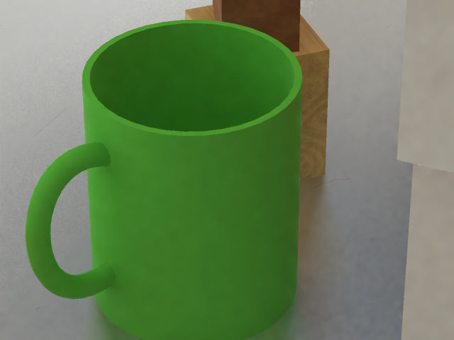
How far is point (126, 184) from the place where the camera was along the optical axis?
2.361 ft

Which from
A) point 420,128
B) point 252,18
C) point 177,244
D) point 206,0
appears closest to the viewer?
point 420,128

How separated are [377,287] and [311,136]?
89 mm

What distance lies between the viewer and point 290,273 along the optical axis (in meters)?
0.768

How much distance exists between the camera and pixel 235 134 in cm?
70.0

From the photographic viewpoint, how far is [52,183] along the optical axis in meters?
0.708

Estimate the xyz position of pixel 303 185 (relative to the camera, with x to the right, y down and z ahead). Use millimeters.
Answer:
(35, 7, 852)

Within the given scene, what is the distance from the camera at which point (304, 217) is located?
2.727 feet

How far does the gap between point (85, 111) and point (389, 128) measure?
211 mm

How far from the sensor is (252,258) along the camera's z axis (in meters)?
0.739

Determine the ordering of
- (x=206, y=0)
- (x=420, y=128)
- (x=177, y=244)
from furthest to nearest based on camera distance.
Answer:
1. (x=206, y=0)
2. (x=177, y=244)
3. (x=420, y=128)

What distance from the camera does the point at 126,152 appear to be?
0.711 meters

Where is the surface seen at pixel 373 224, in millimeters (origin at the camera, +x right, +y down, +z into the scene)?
(66, 24, 827)

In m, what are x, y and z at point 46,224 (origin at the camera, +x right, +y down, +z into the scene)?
(-0.070, 0.021, 0.715)

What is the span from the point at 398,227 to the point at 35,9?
26.6cm

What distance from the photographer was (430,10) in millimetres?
630

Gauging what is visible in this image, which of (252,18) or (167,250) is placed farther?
(252,18)

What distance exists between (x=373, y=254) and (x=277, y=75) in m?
0.101

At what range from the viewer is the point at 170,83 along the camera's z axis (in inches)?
30.76

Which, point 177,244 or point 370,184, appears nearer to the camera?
point 177,244

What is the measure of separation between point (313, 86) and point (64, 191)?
125mm

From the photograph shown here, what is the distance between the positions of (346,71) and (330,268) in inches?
6.41

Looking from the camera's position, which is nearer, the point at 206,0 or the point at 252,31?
the point at 252,31
